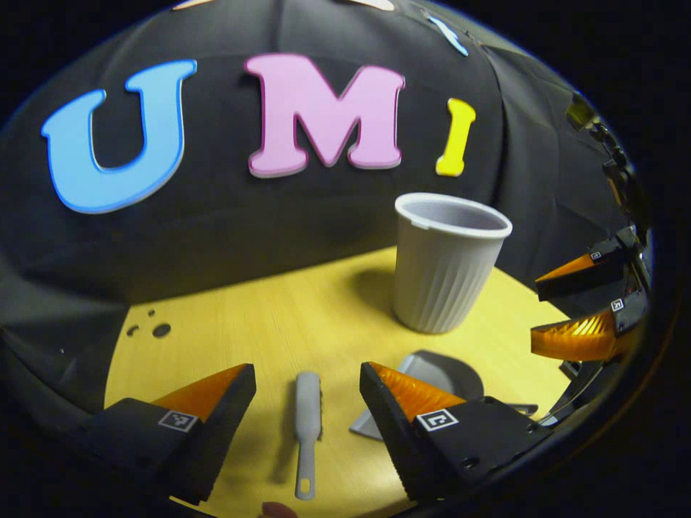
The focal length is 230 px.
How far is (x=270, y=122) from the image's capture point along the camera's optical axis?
300mm

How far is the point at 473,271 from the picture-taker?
315mm

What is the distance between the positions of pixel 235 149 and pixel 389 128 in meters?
0.313

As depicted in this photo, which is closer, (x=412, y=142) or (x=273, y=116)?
(x=273, y=116)

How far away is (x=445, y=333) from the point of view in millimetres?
429

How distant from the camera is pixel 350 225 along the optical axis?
1.731 feet

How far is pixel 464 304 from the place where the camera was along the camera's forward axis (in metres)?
0.370

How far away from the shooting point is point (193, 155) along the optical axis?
0.896ft

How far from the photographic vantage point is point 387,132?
413 mm

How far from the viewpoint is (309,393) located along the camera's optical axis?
10.33 inches

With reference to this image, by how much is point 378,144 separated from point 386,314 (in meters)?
0.405

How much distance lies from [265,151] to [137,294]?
0.446m

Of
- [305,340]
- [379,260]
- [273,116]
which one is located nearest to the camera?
[273,116]

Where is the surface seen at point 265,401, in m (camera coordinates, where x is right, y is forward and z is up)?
(-0.113, 0.279, -0.255)

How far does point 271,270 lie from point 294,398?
0.318 meters

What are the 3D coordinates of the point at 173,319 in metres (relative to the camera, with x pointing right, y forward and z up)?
(-0.384, 0.400, -0.160)

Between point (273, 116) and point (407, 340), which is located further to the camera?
point (407, 340)

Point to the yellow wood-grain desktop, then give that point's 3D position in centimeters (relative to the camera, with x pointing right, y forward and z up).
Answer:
(250, 323), at (-19.4, 43.3, -15.4)
